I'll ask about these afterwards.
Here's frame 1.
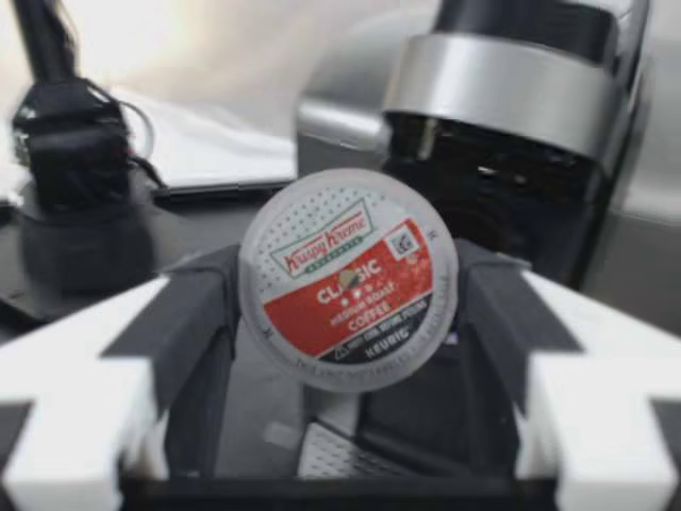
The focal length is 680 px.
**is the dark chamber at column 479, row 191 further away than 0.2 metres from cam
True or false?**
True.

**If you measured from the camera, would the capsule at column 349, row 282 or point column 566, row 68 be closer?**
The capsule at column 349, row 282.

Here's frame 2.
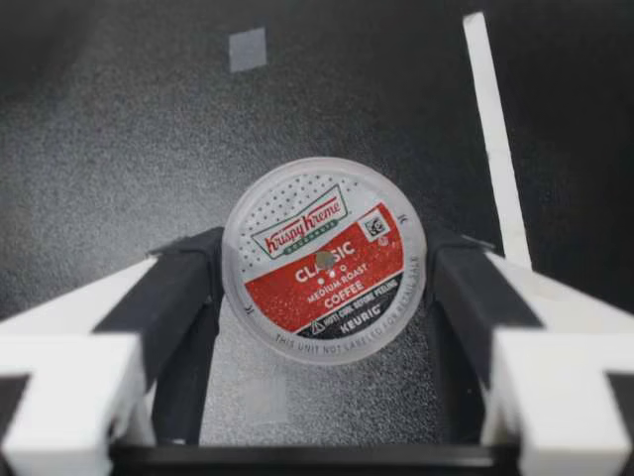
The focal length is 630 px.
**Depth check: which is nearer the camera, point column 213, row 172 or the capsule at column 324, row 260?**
The capsule at column 324, row 260.

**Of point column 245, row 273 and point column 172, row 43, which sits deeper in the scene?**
Point column 172, row 43.

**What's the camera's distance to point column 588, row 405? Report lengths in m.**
Approx. 0.059 metres.

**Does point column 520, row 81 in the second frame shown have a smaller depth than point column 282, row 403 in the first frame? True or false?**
True.

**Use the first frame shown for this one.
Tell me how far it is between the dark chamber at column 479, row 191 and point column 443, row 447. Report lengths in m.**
Approx. 0.227 metres.

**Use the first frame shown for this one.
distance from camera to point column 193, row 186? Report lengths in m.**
Approx. 0.779 metres.

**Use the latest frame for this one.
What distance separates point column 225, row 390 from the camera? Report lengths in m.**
Approx. 0.256 metres.

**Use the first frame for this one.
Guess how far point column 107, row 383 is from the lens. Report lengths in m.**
Approx. 0.067 metres.

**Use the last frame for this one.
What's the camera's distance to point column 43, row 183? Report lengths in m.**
Approx. 0.309 metres.

